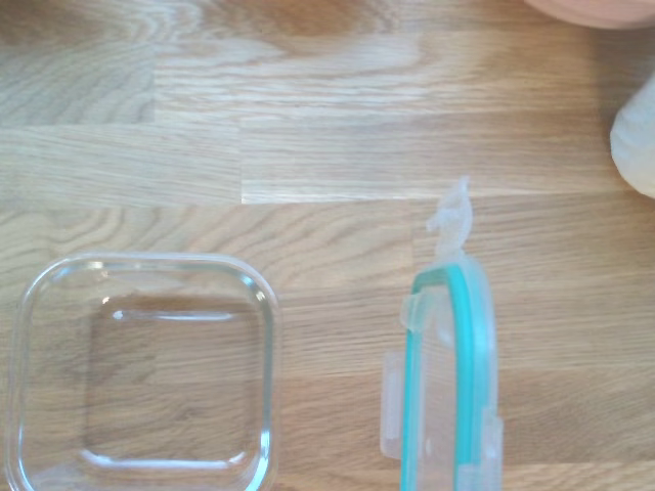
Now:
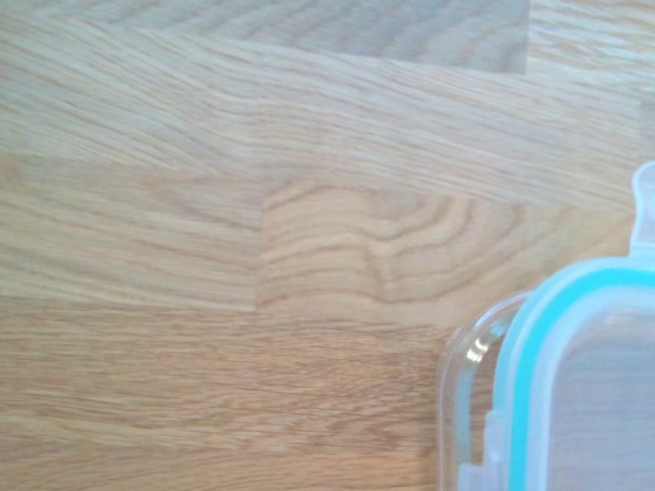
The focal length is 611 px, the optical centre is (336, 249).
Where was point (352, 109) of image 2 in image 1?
[37, 160]
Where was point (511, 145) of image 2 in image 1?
[148, 169]
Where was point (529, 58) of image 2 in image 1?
[156, 111]
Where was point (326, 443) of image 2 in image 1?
[31, 380]
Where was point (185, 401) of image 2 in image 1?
out of view
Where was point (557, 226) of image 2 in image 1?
[185, 219]
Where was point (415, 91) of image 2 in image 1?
[79, 143]
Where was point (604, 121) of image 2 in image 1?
[213, 144]
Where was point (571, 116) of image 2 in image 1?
[189, 144]
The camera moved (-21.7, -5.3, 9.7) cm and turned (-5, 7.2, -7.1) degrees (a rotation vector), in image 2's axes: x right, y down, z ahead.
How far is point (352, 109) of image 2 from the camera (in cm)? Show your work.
Match in image 1: (37, 160)
Lens distortion: small
Without the rotation = (37, 160) rotated by (5, -7.2, 7.1) degrees = (-54, 51)
Disparity in x = -54 - 352 = -406 px
Pixels from centre = -54 - 336 = -390 px
Depth = (focal length * move right - pixels from centre * move ahead) / disparity = (611 * (-21.7) - (-390) * 9.7) / (-406) = (-13258.7 - (-3783)) / (-406) = -9475.7 / (-406) = 23.3 cm
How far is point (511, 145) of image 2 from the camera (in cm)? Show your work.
Match in image 1: (148, 169)
Lens distortion: small
Without the rotation = (148, 169) rotated by (5, -7.2, 7.1) degrees = (72, 80)
Disparity in x = 72 - 511 = -439 px
Pixels from centre = 72 - 336 = -264 px
Depth = (focal length * move right - pixels from centre * move ahead) / disparity = (611 * (-21.7) - (-264) * 9.7) / (-439) = (-13258.7 - (-2560.8)) / (-439) = -10697.9 / (-439) = 24.4 cm
